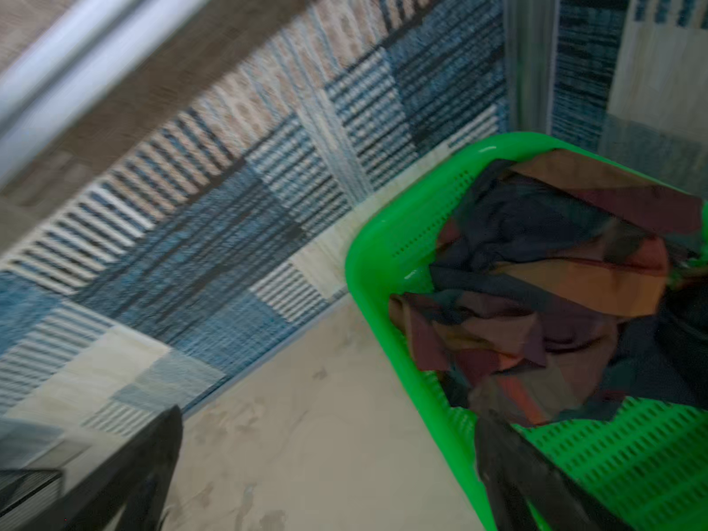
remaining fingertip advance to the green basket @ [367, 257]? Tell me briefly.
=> 10.5 inches more.
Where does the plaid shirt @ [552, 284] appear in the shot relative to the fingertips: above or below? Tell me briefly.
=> In the shot, the plaid shirt @ [552, 284] is above the fingertips.
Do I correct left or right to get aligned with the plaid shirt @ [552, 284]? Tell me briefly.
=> Confirmed: right.
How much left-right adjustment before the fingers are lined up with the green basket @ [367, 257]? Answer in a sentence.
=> I'd say 2.1 inches to the right.
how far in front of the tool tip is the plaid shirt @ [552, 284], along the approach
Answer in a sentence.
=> It's 6.7 inches.
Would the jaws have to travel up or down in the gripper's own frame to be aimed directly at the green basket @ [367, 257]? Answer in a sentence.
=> Shift down.
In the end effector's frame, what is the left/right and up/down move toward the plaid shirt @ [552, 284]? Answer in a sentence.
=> The gripper should go 8.2 inches to the right and 2.1 inches down.
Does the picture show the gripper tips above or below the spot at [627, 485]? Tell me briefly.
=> In the picture, the gripper tips are above the spot at [627, 485].
